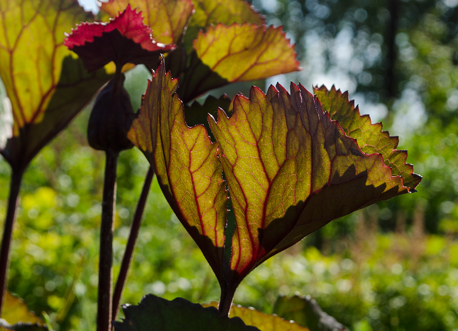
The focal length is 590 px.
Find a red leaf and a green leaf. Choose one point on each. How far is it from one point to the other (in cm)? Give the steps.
Red leaf: pixel (115, 41), depth ≈ 34.8 cm
Green leaf: pixel (183, 166), depth ≈ 32.3 cm
Difference across the image ≈ 8.4 cm
Depth difference = 34.8 - 32.3 = 2.5 cm
Distance = √(difference across the image² + depth difference²) = √(8.4² + 2.5²) = 8.8 cm
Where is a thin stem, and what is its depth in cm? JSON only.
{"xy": [132, 242], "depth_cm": 42.1}
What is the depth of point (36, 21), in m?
0.450
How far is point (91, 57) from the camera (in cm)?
35.8
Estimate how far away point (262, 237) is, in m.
0.333
